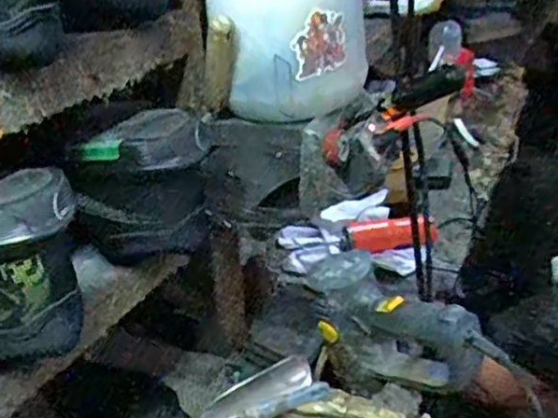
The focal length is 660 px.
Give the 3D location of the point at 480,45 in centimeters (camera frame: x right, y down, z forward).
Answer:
(48.2, -39.3, 164.3)

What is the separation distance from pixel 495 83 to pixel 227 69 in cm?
107.9

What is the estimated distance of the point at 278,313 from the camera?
0.741 meters

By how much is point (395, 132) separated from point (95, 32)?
299 millimetres

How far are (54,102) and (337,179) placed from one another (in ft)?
0.908

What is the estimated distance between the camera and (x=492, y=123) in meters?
1.326

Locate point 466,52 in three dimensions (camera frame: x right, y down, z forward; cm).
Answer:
(42.8, -35.8, 156.2)

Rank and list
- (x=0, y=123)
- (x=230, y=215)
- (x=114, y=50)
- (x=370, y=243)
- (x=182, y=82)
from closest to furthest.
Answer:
1. (x=0, y=123)
2. (x=114, y=50)
3. (x=182, y=82)
4. (x=230, y=215)
5. (x=370, y=243)

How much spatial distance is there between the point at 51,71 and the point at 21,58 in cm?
2.8

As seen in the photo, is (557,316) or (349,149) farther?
(557,316)

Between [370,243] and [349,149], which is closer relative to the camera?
[349,149]

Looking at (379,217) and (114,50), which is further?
(379,217)

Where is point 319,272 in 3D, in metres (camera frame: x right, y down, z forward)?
(0.043, 0.069, 0.715)

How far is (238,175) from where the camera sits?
0.648m

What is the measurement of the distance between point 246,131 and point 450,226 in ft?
1.500

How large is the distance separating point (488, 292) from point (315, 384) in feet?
1.051

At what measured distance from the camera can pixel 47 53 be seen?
445 mm

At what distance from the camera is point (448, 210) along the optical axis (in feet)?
3.252

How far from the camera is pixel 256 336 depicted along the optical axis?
0.758m

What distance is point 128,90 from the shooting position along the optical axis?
1.771ft

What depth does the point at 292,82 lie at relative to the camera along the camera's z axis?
595mm

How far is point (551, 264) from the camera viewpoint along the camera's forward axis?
89.6cm

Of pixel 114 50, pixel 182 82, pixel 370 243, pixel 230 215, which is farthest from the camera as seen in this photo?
pixel 370 243
